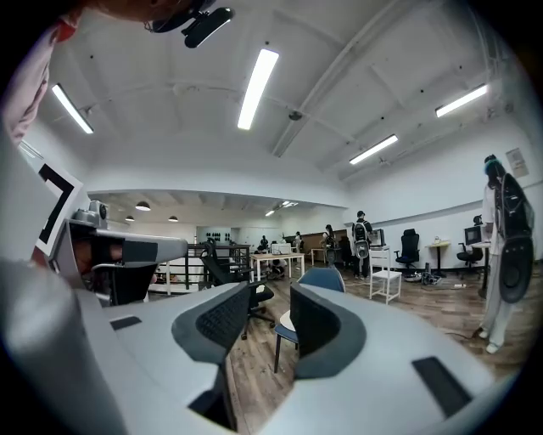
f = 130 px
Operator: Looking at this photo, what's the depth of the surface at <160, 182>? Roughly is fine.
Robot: 201 cm
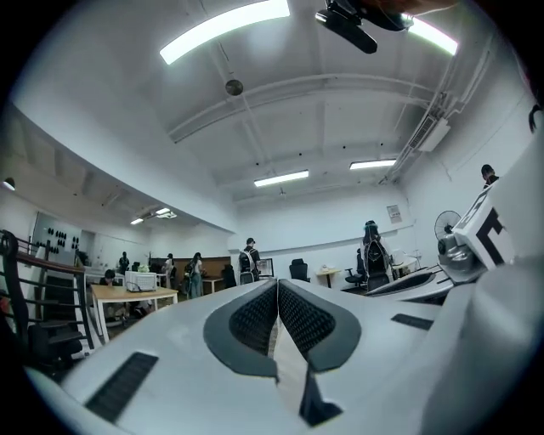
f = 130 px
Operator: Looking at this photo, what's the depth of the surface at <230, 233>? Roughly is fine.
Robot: 367 cm
